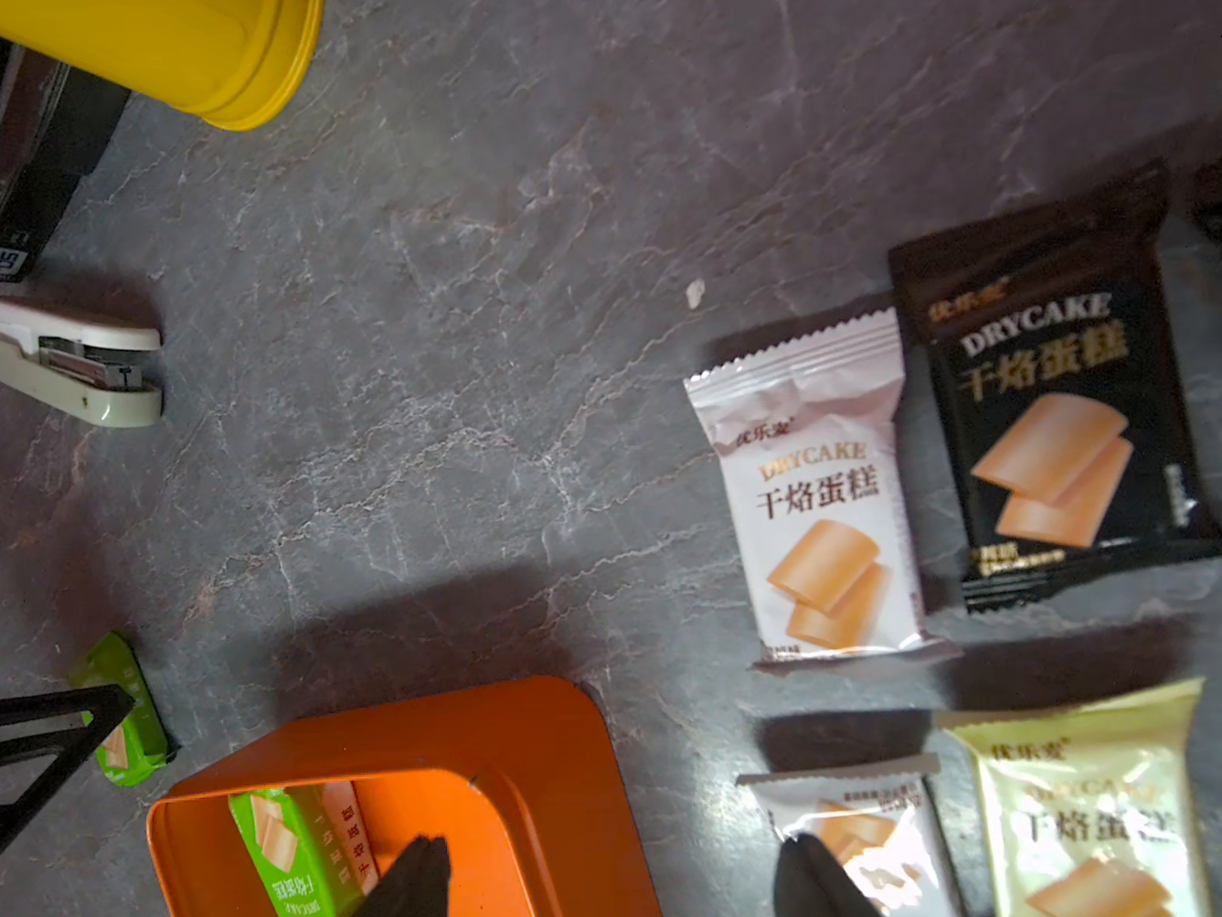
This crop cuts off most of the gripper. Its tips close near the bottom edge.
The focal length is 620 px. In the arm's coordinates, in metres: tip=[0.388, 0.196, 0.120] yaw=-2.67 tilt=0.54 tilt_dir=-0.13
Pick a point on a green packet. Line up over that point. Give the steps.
Green packet: at (282, 821)
Spot straight below the gripper: (760, 652)
Error right in the picture ~ -0.186 m
Error up in the picture ~ -0.089 m
Picture right, in the arm's axes = (cos(yaw), sin(yaw)) = (cos(-2.67), sin(-2.67)) = (-0.891, -0.454)
Picture up, in the arm's axes = (-sin(yaw), cos(yaw)) = (0.454, -0.891)
Move = error right * picture right + error up * picture up = -0.186 * (-0.891, -0.454) + (-0.089) * (0.454, -0.891) = (0.125, 0.164) m
Target = tip + move = (0.388, 0.196) + (0.125, 0.164) = (0.513, 0.360) m
Length of the move = sqrt(0.125**2 + 0.164**2) = 0.206 m
Lined up already (within 0.02 m)? 0.206 >= 0.02, so no
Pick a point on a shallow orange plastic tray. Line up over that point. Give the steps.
Shallow orange plastic tray: at (483, 768)
Spot straight below the gripper: (760, 652)
Error right in the picture ~ -0.066 m
Error up in the picture ~ -0.027 m
Picture right, in the arm's axes = (cos(yaw), sin(yaw)) = (cos(-2.67), sin(-2.67)) = (-0.891, -0.454)
Picture up, in the arm's axes = (-sin(yaw), cos(yaw)) = (0.454, -0.891)
Move = error right * picture right + error up * picture up = -0.066 * (-0.891, -0.454) + (-0.027) * (0.454, -0.891) = (0.047, 0.054) m
Target = tip + move = (0.388, 0.196) + (0.047, 0.054) = (0.435, 0.250) m
Length of the move = sqrt(0.047**2 + 0.054**2) = 0.072 m
Lined up already (within 0.02 m)? 0.072 >= 0.02, so no
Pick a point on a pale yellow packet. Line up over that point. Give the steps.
Pale yellow packet: at (1081, 775)
Spot straight below the gripper: (760, 652)
Error right in the picture ~ 0.079 m
Error up in the picture ~ -0.014 m
Picture right, in the arm's axes = (cos(yaw), sin(yaw)) = (cos(-2.67), sin(-2.67)) = (-0.891, -0.454)
Picture up, in the arm's axes = (-sin(yaw), cos(yaw)) = (0.454, -0.891)
Move = error right * picture right + error up * picture up = 0.079 * (-0.891, -0.454) + (-0.014) * (0.454, -0.891) = (-0.077, -0.023) m
Target = tip + move = (0.388, 0.196) + (-0.077, -0.023) = (0.311, 0.173) m
Length of the move = sqrt((-0.077)**2 + (-0.023)**2) = 0.080 m
Lined up already (within 0.02 m)? 0.080 >= 0.02, so no
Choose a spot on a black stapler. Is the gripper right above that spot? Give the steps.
Black stapler: at (26, 116)
Spot straight below the gripper: (760, 652)
Error right in the picture ~ -0.311 m
Error up in the picture ~ 0.182 m
Picture right, in the arm's axes = (cos(yaw), sin(yaw)) = (cos(-2.67), sin(-2.67)) = (-0.891, -0.454)
Picture up, in the arm's axes = (-sin(yaw), cos(yaw)) = (0.454, -0.891)
Move = error right * picture right + error up * picture up = -0.311 * (-0.891, -0.454) + 0.182 * (0.454, -0.891) = (0.360, -0.021) m
Target = tip + move = (0.388, 0.196) + (0.360, -0.021) = (0.748, 0.175) m
Length of the move = sqrt(0.360**2 + (-0.021)**2) = 0.361 m
Lined up (within 0.02 m)? 0.361 >= 0.02, so no
